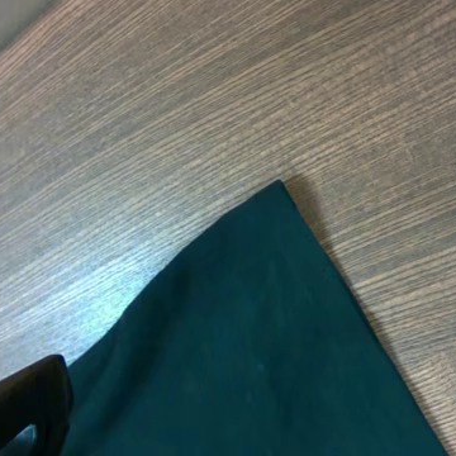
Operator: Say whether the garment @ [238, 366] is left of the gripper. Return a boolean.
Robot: True
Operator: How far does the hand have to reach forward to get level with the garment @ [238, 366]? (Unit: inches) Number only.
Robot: 3.9
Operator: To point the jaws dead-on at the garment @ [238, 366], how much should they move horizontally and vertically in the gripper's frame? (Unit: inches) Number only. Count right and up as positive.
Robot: -0.8, -3.6
